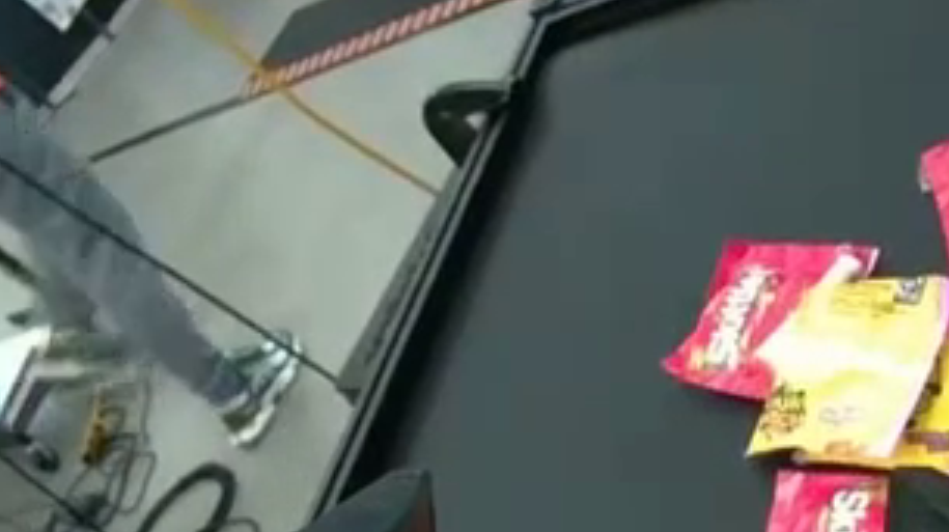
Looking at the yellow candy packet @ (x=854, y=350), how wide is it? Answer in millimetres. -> 66 mm
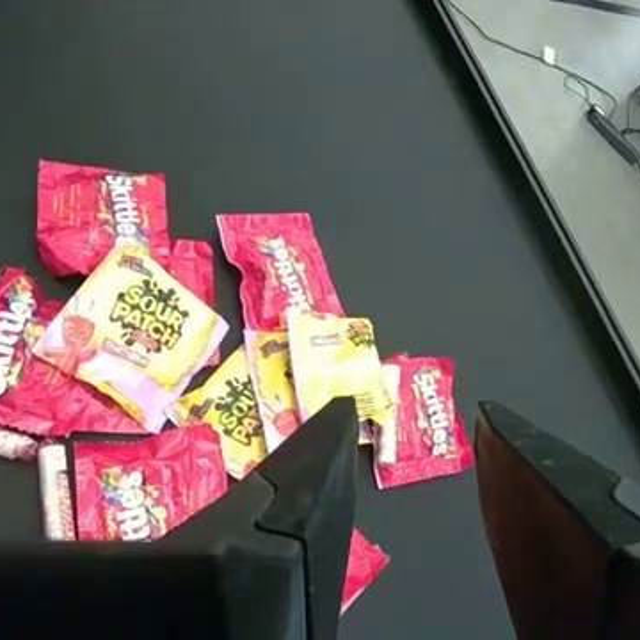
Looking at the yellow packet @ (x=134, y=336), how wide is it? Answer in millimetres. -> 76 mm
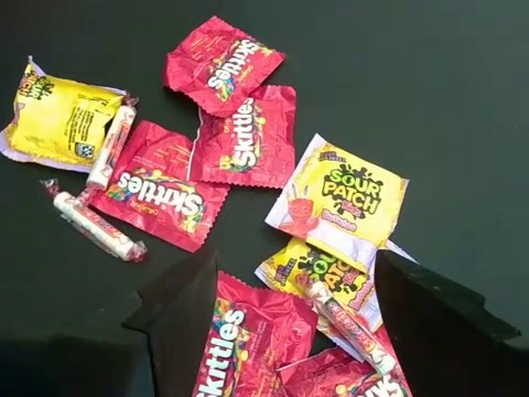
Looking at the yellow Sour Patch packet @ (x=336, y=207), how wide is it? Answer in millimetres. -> 74 mm
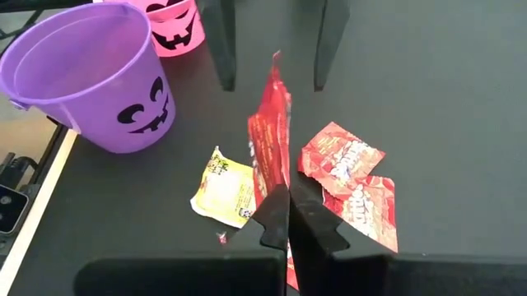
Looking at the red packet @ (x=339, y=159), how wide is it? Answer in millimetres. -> 71 mm
